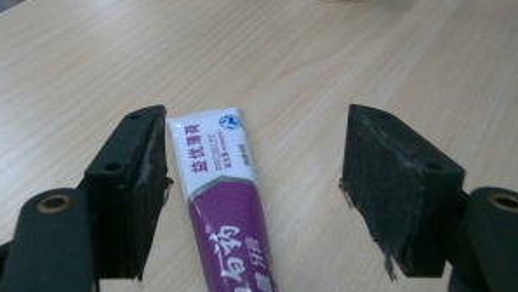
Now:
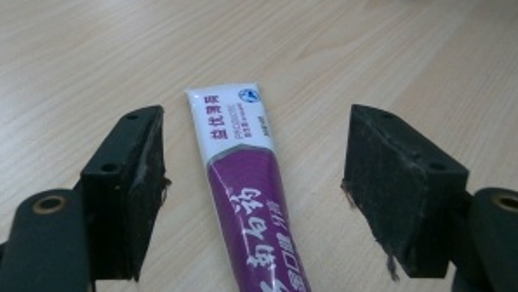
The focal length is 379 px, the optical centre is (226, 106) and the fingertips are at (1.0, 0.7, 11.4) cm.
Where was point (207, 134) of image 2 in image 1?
[188, 168]
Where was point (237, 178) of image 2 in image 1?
[217, 214]
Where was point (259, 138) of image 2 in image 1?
[240, 168]
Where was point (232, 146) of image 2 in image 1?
[212, 179]
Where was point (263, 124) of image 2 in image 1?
[243, 152]
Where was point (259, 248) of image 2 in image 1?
out of view
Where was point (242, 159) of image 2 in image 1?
[222, 192]
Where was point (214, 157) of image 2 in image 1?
[195, 192]
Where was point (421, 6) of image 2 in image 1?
[401, 12]
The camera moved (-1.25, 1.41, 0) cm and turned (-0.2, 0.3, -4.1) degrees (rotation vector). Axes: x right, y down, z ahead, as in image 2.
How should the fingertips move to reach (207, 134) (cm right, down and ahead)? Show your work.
Match in image 1: (188, 168)
Lens distortion: small
Corrected for the turn = (188, 168) rotated by (0.2, -0.3, 4.1) degrees = (182, 164)
Disparity in y = 164 − 134 = 30 px
Pixels from centre = 164 − 106 = 58 px
Depth = (focal length × move down − pixels from centre × move ahead) / disparity = (379 × 1.41 − 58 × 0) / 30 = (534.39 − 0) / 30 = 534.39 / 30 = 17.8 cm
Right of the camera = (x − centre x) × depth / focal length = (207 − 226) × 17.8 / 379 = -0.9 cm
Down from the camera = (y − centre y) × depth / focal length = (134 − 106) × 17.8 / 379 = 1.3 cm
Offset = (right, down, depth) − fingertips = (-0.9, 1.3, 17.8) − (1.0, 0.7, 11.4) = (-1.9, 0.6, 6.4) cm
Between the fingers? no
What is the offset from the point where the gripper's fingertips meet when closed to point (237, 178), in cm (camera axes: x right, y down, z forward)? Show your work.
Match in image 1: (217, 214)
Lens distortion: small
Corrected for the turn = (217, 214) rotated by (0.2, -0.3, 4.1) degrees = (207, 212)
Disparity in y = 212 − 178 = 34 px
Pixels from centre = 212 − 106 = 106 px
Depth = (focal length × move down − pixels from centre × move ahead) / disparity = (379 × 1.41 − 106 × 0) / 34 = (534.39 − 0) / 34 = 534.39 / 34 = 15.7 cm
Right of the camera = (x − centre x) × depth / focal length = (237 − 226) × 15.7 / 379 = 0.5 cm
Down from the camera = (y − centre y) × depth / focal length = (178 − 106) × 15.7 / 379 = 3.0 cm
Offset = (right, down, depth) − fingertips = (0.5, 3.0, 15.7) − (1.0, 0.7, 11.4) = (-0.5, 2.3, 4.3) cm
Between the fingers? no
